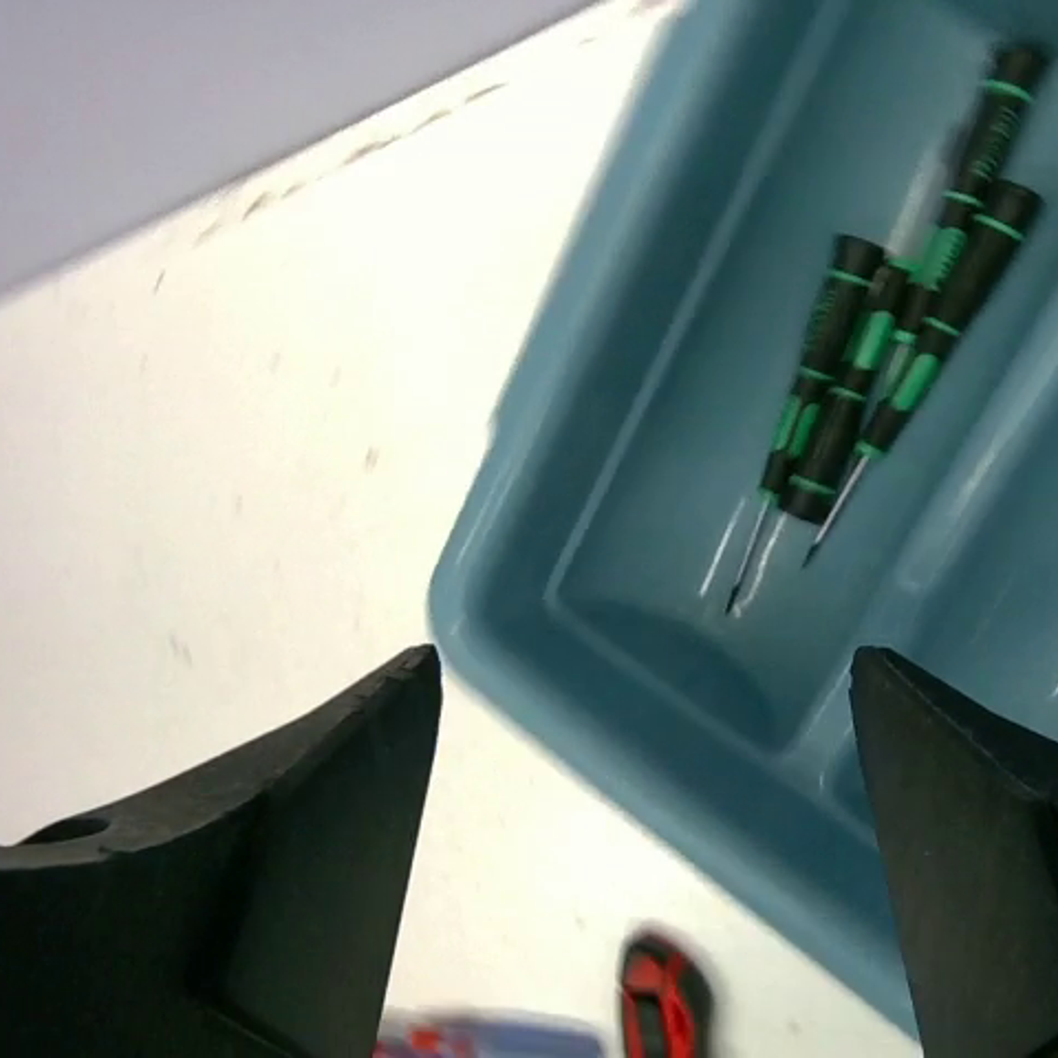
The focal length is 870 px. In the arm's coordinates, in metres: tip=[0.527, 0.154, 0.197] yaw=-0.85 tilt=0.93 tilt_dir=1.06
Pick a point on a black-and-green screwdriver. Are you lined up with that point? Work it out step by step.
Black-and-green screwdriver: at (1001, 230)
Spot straight below the gripper: (856, 605)
Offset right in the image ≈ 0.054 m
Offset up in the image ≈ 0.130 m
Image right, in the arm's axes = (cos(yaw), sin(yaw)) = (cos(-0.85), sin(-0.85)) = (0.660, -0.751)
Image up, in the arm's axes = (-sin(yaw), cos(yaw)) = (0.751, 0.660)
Move = offset right × image right + offset up × image up = 0.054 × (0.660, -0.751) + 0.130 × (0.751, 0.660) = (0.133, 0.045) m
New position = tip + move = (0.527, 0.154) + (0.133, 0.045) = (0.660, 0.199) m
Length of the move = √(0.133² + 0.045²) = 0.140 m
Lined up (within 0.02 m)? 0.140 ≥ 0.02, so no
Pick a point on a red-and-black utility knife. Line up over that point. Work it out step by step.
Red-and-black utility knife: at (668, 1001)
Spot straight below the gripper: (856, 605)
Offset right in the image ≈ -0.079 m
Offset up in the image ≈ -0.165 m
Image right, in the arm's axes = (cos(yaw), sin(yaw)) = (cos(-0.85), sin(-0.85)) = (0.660, -0.751)
Image up, in the arm's axes = (-sin(yaw), cos(yaw)) = (0.751, 0.660)
Move = offset right × image right + offset up × image up = -0.079 × (0.660, -0.751) + (-0.165) × (0.751, 0.660) = (-0.176, -0.050) m
New position = tip + move = (0.527, 0.154) + (-0.176, -0.050) = (0.351, 0.104) m
Length of the move = √((-0.176)² + (-0.050)²) = 0.183 m
Lined up already (within 0.02 m)? 0.183 ≥ 0.02, so no
